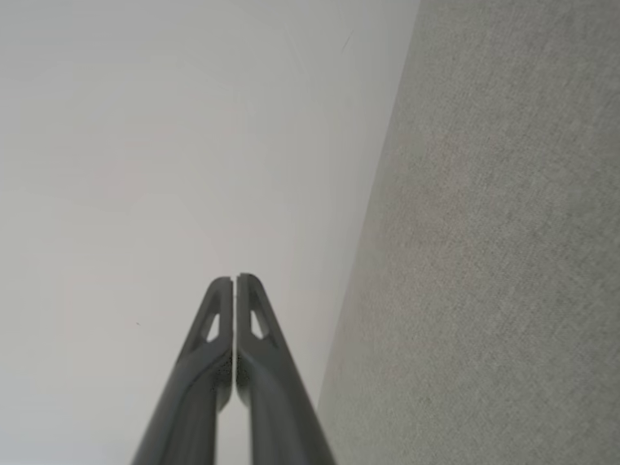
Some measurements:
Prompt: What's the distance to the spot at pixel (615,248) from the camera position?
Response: 6.5 inches

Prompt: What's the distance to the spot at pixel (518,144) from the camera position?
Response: 8.4 inches

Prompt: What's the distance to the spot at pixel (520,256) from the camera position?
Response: 8.3 inches

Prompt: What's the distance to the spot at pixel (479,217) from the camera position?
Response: 9.6 inches

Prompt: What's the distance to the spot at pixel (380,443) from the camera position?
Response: 14.5 inches

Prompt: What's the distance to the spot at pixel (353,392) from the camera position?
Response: 17.5 inches

